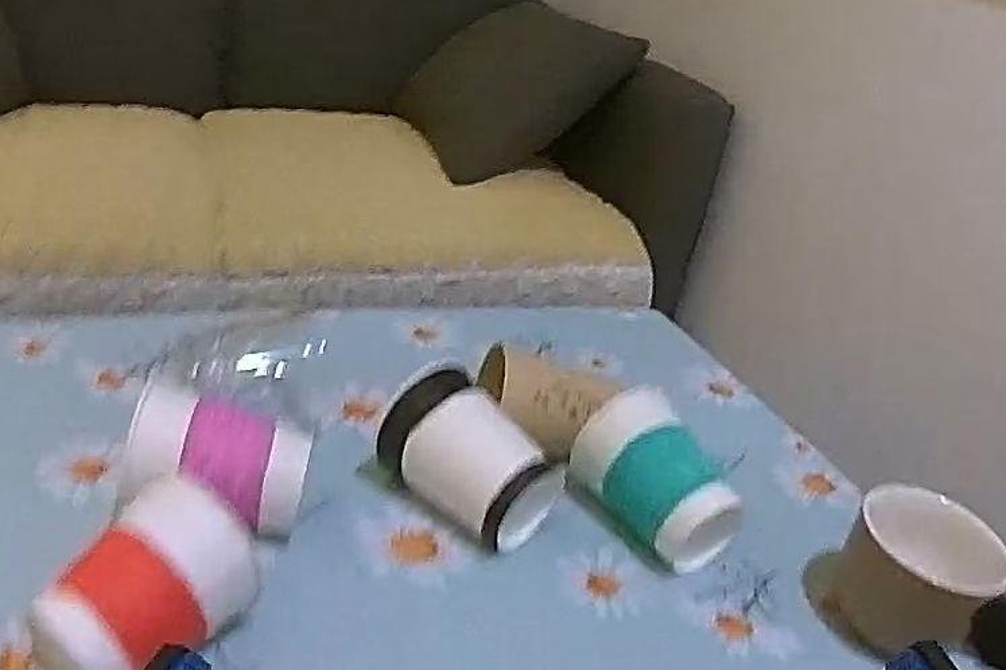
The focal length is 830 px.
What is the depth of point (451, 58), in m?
1.240
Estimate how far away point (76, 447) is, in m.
0.443
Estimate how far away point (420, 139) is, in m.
1.239
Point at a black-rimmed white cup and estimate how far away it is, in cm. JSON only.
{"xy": [449, 440], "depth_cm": 44.9}
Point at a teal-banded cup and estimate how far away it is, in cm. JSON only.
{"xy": [634, 452], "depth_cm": 47.6}
